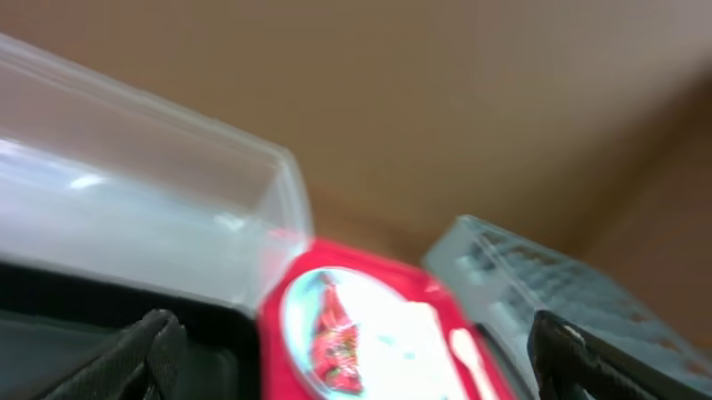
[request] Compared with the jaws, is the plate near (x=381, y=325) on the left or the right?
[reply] The plate near (x=381, y=325) lies to the gripper's right.
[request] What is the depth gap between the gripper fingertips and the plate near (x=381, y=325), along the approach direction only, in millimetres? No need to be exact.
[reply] Looking down the gripper's axis, the fingertips are behind the plate near (x=381, y=325) by 236 millimetres.
